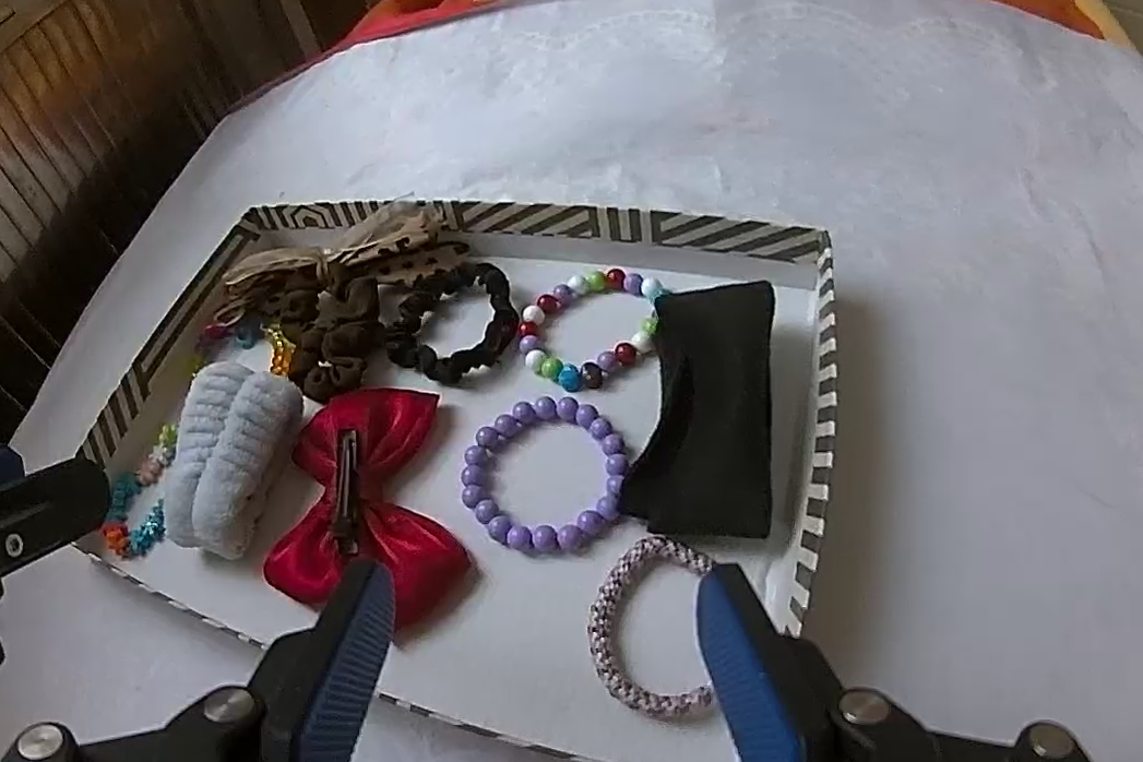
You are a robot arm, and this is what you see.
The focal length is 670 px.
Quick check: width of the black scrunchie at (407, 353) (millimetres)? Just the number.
63

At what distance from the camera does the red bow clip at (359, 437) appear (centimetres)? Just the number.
27.0

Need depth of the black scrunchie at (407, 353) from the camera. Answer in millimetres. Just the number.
305

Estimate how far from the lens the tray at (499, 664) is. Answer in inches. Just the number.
8.8

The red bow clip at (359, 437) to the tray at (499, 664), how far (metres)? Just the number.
0.109

